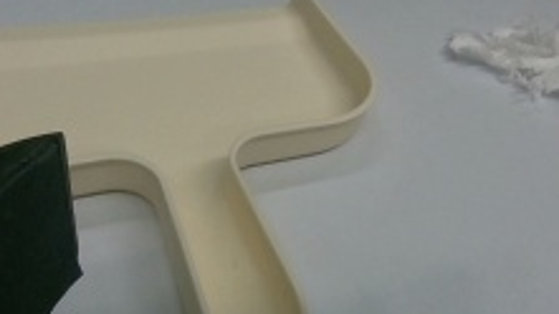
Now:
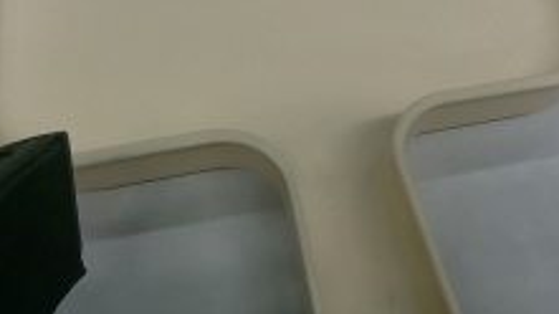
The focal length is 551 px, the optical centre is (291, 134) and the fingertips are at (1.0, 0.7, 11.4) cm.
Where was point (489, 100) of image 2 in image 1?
[290, 135]
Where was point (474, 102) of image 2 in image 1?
[281, 136]
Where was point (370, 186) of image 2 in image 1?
[216, 196]
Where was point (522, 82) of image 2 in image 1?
[310, 123]
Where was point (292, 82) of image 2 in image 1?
[157, 133]
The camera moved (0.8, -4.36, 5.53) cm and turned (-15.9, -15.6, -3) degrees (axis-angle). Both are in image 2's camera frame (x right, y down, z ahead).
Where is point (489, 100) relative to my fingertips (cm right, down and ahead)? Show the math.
Same point in image 1: (290, 135)
Lens distortion: small
With the camera's turn undone = (290, 135) rotated by (15.9, 15.6, 3) degrees = (452, -22)
Shift in y = -22 - 100 = -122 px
Pixels from centre = -22 - 134 = -156 px
Depth = (focal length * move down - pixels from centre * move ahead) / shift = (551 * (-4.36) - (-156) * 5.53) / (-122) = (-2402.36 - (-862.68)) / (-122) = -1539.68 / (-122) = 12.6 cm
Right of the camera = (x - centre x) * depth / focal length = (489 - 291) * 12.6 / 551 = 4.5 cm
Down from the camera = (y - centre y) * depth / focal length = (100 - 134) * 12.6 / 551 = -0.8 cm
Offset = (right, down, depth) - fingertips = (4.5, -0.8, 12.6) - (1.0, 0.7, 11.4) = (3.5, -1.5, 1.2) cm
Is that point where the fingertips would close? no
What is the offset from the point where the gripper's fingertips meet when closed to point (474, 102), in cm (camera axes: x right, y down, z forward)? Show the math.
Same point in image 1: (281, 136)
Lens distortion: small
With the camera's turn undone = (281, 136) rotated by (15.9, 15.6, 3) degrees = (442, -21)
Shift in y = -21 - 102 = -123 px
Pixels from centre = -21 - 134 = -155 px
Depth = (focal length * move down - pixels from centre * move ahead) / shift = (551 * (-4.36) - (-155) * 5.53) / (-123) = (-2402.36 - (-857.15)) / (-123) = -1545.21 / (-123) = 12.6 cm
Right of the camera = (x - centre x) * depth / focal length = (474 - 291) * 12.6 / 551 = 4.2 cm
Down from the camera = (y - centre y) * depth / focal length = (102 - 134) * 12.6 / 551 = -0.7 cm
Offset = (right, down, depth) - fingertips = (4.2, -0.7, 12.6) - (1.0, 0.7, 11.4) = (3.2, -1.4, 1.2) cm
Is that point where the fingertips would close? no
